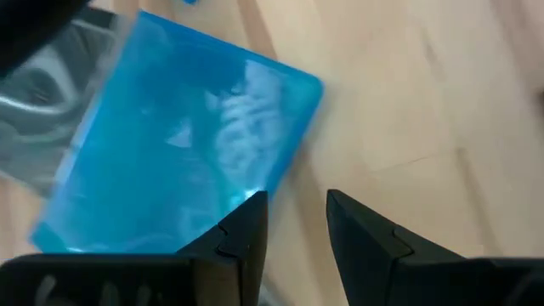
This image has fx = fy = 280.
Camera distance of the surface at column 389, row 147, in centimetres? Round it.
15 cm
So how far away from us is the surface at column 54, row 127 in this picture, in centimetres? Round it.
21 cm
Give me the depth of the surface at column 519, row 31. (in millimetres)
143 mm
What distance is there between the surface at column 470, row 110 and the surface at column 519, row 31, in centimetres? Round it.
5 cm
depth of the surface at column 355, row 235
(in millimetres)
77 mm
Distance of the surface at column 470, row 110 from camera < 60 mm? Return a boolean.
false
